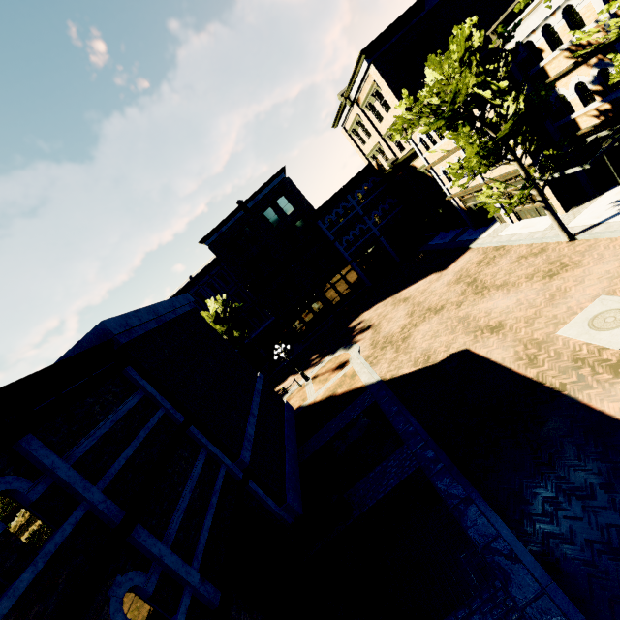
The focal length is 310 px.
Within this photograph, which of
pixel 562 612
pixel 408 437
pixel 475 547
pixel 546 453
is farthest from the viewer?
pixel 408 437

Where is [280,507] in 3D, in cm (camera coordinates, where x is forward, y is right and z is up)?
(1225, -117, -779)

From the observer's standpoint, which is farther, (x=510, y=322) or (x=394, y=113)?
(x=394, y=113)

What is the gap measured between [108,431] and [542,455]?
36.4ft

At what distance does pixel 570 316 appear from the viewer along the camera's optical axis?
36.3ft

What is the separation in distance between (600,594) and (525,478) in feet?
8.22

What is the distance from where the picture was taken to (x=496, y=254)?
18.9 metres

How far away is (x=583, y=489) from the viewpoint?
691cm

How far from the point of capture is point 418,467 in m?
10.3

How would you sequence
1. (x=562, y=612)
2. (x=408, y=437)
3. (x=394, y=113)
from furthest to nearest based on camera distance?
(x=394, y=113) > (x=408, y=437) > (x=562, y=612)

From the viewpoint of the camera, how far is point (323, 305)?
34.2m

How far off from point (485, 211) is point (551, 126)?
25.6 ft

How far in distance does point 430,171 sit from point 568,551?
25.3m

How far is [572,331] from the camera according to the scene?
34.4 ft

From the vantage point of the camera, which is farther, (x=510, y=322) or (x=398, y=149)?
(x=398, y=149)

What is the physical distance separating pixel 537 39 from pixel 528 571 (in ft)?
63.7

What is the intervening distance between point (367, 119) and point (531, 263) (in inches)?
750

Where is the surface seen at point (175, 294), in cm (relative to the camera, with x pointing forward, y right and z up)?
(3581, -1550, 185)

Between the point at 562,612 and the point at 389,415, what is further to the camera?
the point at 389,415

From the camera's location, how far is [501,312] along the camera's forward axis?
1402 centimetres

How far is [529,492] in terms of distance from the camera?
760 centimetres

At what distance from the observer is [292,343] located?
35688 millimetres

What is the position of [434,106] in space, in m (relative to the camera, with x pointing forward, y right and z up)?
(13.18, 5.29, 8.67)
